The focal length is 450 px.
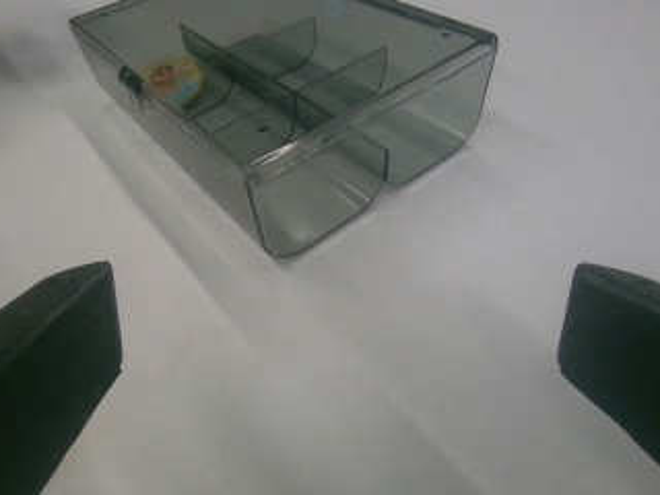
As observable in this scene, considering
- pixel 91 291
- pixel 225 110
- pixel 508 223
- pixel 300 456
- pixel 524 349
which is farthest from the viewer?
pixel 225 110

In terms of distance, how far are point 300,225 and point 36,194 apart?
0.144 meters

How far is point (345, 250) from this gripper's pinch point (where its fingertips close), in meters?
0.067

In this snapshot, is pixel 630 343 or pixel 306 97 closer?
pixel 630 343

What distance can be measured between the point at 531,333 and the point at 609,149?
4.35 inches

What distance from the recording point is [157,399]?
141 mm

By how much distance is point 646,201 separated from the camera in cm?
19.0

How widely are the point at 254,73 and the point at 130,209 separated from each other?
93 millimetres

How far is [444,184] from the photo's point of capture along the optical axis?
0.202 meters

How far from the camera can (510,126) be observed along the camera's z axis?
22.7cm

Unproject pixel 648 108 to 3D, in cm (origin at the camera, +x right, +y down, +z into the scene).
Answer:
(15.3, -6.8, 23.1)

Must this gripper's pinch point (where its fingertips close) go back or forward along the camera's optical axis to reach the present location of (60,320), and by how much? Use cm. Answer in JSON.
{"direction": "back", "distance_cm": 4.7}

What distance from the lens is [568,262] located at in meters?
0.171

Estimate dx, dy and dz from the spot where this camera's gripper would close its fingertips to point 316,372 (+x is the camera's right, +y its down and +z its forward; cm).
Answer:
(-0.3, 3.4, 3.3)

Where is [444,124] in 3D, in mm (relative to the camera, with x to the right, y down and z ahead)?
(48, -52, 194)

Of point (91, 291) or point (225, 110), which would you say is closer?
point (91, 291)

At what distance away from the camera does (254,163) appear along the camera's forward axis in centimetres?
14.1

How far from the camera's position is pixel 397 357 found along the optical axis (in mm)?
148

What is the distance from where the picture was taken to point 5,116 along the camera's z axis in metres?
0.263

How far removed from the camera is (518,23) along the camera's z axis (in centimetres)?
29.7

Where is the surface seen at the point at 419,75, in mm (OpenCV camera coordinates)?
(33, -64, 170)

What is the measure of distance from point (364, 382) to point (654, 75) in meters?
0.232

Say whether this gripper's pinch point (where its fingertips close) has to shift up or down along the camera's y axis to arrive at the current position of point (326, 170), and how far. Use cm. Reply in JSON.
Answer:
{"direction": "up", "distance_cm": 3.4}

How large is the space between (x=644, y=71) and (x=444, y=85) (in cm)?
14.8

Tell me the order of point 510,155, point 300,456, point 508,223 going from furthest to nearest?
1. point 510,155
2. point 508,223
3. point 300,456

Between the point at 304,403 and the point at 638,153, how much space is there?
0.183 m

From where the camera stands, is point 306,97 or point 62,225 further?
point 306,97
